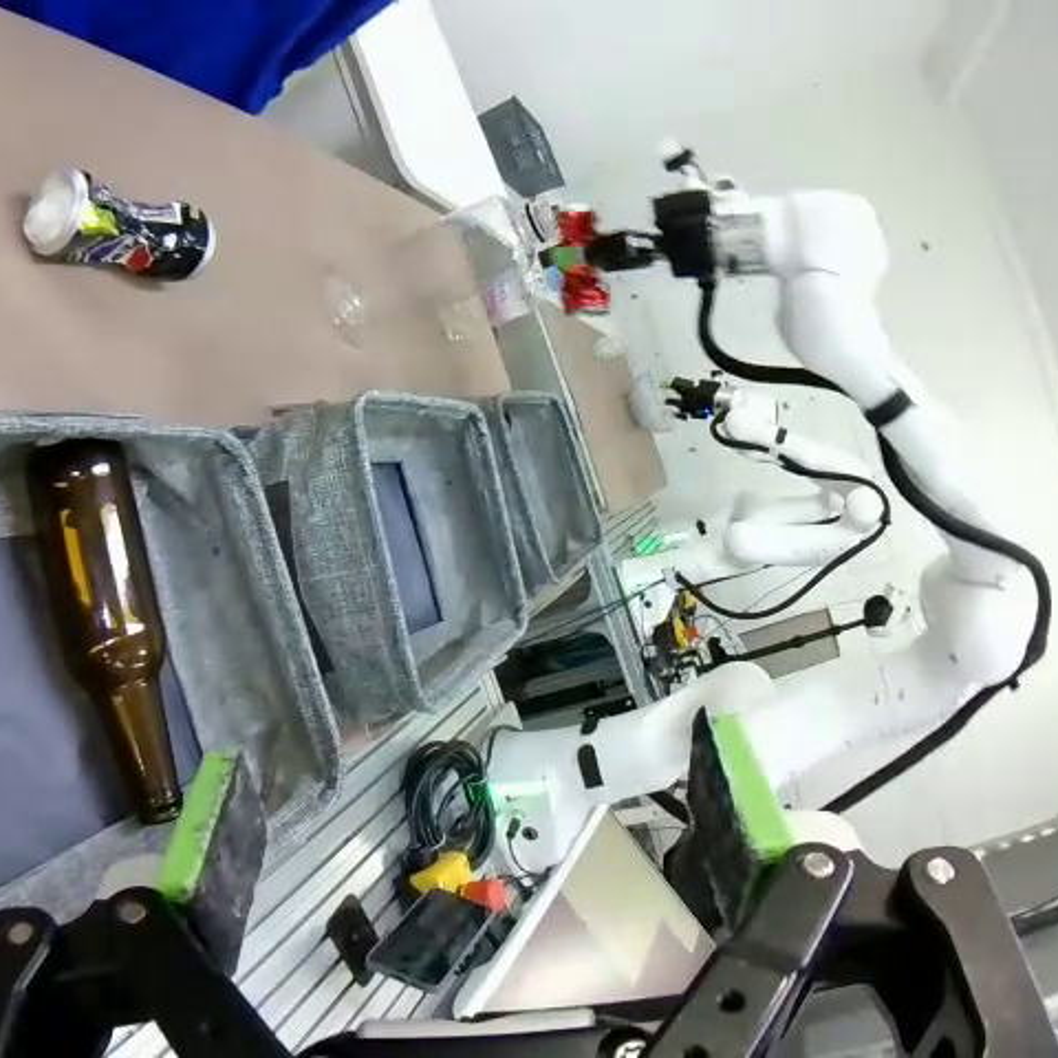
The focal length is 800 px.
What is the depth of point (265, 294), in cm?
65.8
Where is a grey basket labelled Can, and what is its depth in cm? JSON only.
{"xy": [322, 452], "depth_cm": 50.5}
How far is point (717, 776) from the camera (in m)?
0.124
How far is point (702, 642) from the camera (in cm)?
236.1
